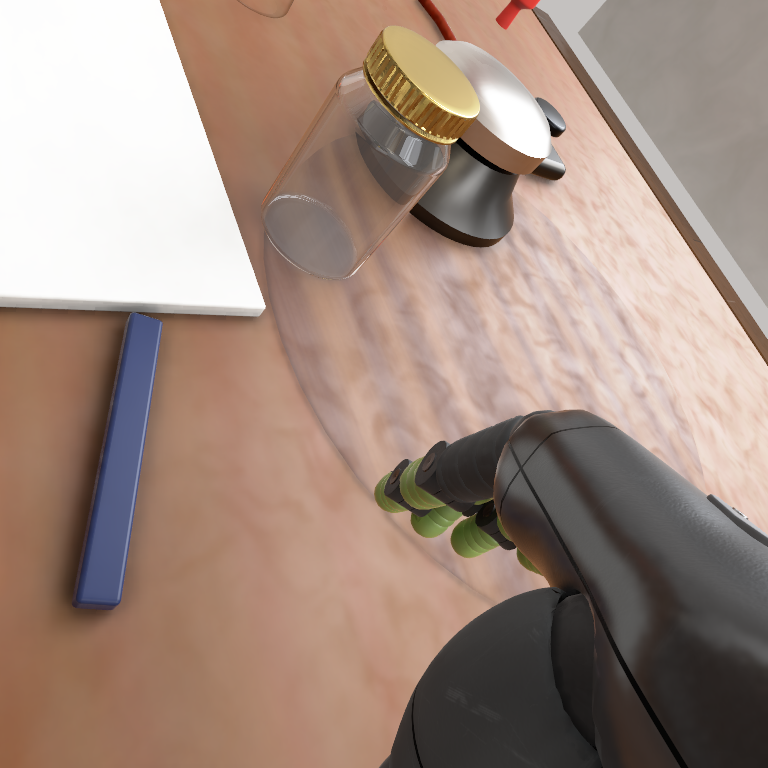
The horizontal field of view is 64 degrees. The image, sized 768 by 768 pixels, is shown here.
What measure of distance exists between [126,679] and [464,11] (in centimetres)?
89.8

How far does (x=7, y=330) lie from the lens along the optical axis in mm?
253

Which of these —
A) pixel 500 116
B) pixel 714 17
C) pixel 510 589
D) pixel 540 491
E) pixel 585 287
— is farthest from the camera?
pixel 714 17

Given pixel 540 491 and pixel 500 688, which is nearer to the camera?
pixel 500 688

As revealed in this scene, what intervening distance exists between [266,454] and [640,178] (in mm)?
845

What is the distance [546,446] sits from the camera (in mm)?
123

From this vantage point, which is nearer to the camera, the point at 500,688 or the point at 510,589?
the point at 500,688

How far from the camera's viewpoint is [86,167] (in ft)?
1.010

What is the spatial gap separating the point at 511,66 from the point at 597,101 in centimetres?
366.8

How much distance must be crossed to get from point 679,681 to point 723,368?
74.4 cm

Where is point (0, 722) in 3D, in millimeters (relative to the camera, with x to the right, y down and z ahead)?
(-118, 105, 190)

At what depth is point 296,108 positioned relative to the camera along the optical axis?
0.468 m

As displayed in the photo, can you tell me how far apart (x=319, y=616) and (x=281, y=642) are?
0.070ft

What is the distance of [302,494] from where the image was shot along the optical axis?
0.296 m

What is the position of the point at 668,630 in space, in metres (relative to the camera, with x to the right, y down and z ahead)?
(0.035, 0.030, 0.076)

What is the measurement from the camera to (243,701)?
9.19 inches

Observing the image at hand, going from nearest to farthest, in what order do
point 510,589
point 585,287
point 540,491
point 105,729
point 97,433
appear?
point 540,491 → point 105,729 → point 97,433 → point 510,589 → point 585,287

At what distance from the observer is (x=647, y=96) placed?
434.5cm

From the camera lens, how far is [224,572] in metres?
0.254

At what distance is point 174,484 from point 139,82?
0.249 meters

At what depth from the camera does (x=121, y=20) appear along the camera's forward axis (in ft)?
1.257

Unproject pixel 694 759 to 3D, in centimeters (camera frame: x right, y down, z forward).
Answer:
(3.3, 4.0, 6.6)
